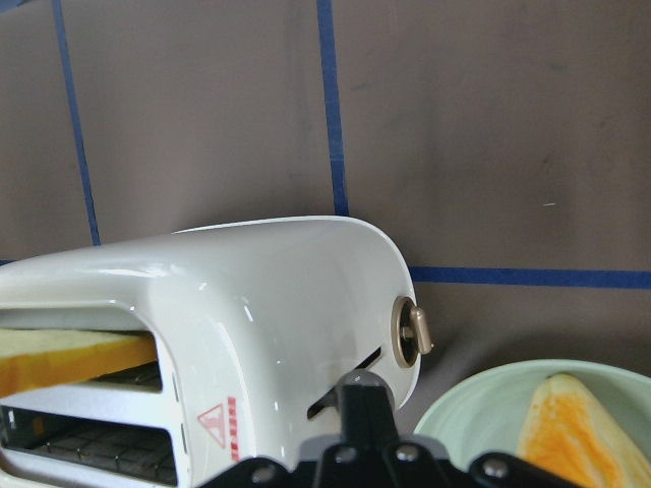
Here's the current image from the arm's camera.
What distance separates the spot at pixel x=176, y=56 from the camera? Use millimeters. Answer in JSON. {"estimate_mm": 348}
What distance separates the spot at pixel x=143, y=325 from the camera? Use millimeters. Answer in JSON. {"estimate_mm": 190}
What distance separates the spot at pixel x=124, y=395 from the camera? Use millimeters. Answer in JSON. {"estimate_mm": 201}
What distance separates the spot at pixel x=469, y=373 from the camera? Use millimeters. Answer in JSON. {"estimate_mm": 301}
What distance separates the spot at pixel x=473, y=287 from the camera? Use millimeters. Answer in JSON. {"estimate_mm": 289}
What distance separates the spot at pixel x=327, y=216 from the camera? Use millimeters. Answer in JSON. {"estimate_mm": 301}
